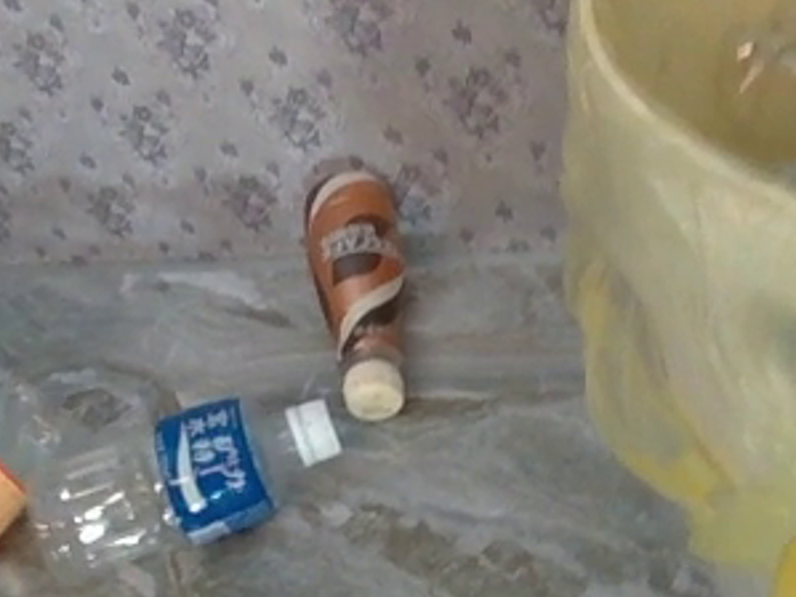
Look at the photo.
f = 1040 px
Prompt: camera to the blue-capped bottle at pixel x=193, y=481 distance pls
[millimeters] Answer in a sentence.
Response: From the lens, the blue-capped bottle at pixel x=193, y=481 is about 512 millimeters away.

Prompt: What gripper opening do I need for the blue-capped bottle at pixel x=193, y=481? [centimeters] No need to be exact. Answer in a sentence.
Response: A grasp on the blue-capped bottle at pixel x=193, y=481 requires a jaw opening of about 7 centimeters.

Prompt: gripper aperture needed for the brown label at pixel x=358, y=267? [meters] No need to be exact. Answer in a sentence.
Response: The span of the brown label at pixel x=358, y=267 from edge to edge is 0.06 meters.

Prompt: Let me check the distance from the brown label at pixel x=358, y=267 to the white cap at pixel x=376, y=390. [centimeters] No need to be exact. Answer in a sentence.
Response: A straight line from the brown label at pixel x=358, y=267 to the white cap at pixel x=376, y=390 would be 8 centimeters long.

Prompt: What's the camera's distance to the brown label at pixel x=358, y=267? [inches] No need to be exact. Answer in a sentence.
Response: The z-distance from the camera to the brown label at pixel x=358, y=267 is 24 inches.

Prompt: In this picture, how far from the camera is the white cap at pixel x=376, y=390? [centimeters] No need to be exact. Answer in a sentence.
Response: The depth of the white cap at pixel x=376, y=390 is 56 centimeters.

